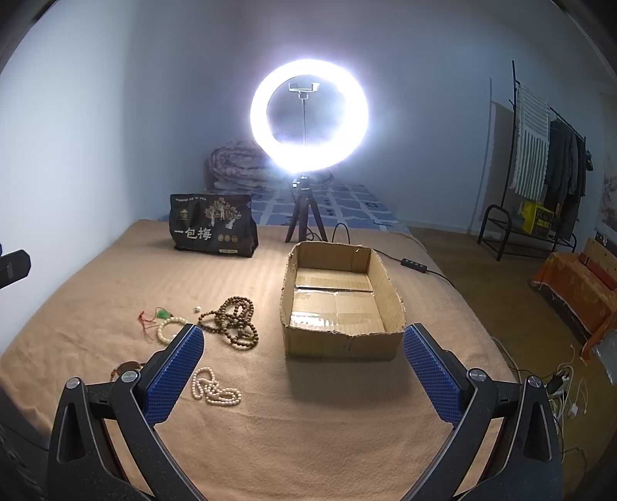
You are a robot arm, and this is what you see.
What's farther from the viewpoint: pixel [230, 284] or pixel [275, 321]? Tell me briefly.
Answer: Pixel [230, 284] is further.
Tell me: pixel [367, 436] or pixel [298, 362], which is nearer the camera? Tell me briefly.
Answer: It looks like pixel [367, 436] is nearer.
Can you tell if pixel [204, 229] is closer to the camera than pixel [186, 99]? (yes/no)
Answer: yes
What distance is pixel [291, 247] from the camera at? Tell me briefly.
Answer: 63.1cm from the camera.
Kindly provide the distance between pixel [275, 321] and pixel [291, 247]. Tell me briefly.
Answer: Roughly 28.6cm in a straight line.
